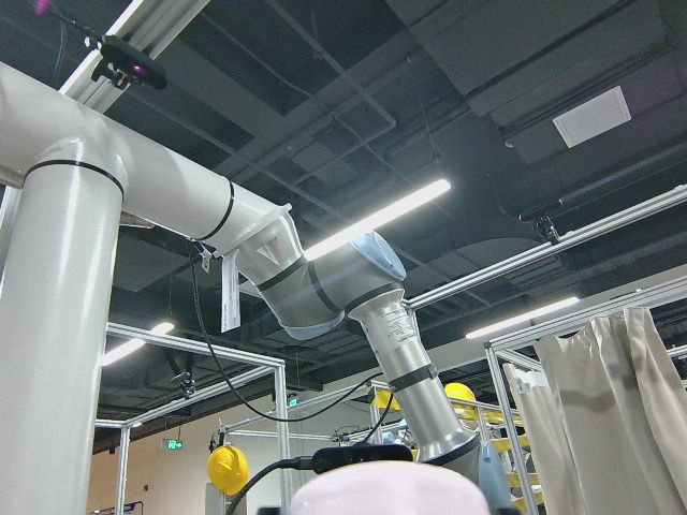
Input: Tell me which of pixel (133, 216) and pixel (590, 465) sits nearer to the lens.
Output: Pixel (133, 216).
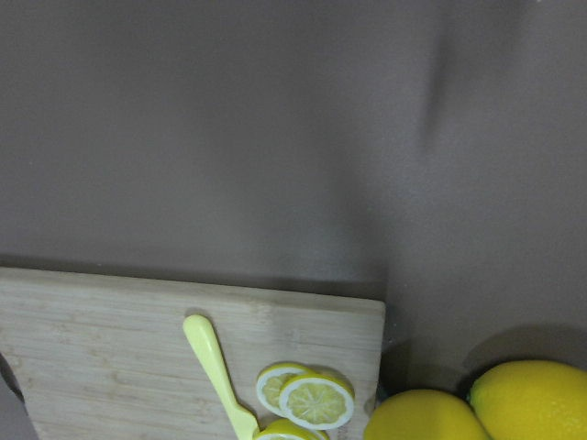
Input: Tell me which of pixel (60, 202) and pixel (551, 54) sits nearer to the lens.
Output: Pixel (551, 54).
